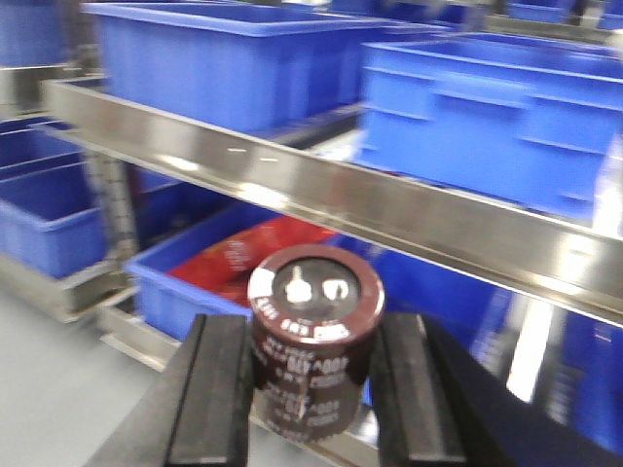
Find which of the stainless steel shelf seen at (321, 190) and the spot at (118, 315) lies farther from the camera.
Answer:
the spot at (118, 315)
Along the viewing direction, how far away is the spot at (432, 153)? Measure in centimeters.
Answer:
62.3 cm
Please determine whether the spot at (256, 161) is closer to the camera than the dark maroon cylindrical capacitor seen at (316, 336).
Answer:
no
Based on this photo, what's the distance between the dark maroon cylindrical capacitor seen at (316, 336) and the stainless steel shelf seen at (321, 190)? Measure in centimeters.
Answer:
58.1 cm
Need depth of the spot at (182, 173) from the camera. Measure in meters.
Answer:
0.786 m
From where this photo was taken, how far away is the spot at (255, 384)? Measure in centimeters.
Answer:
11.4 cm
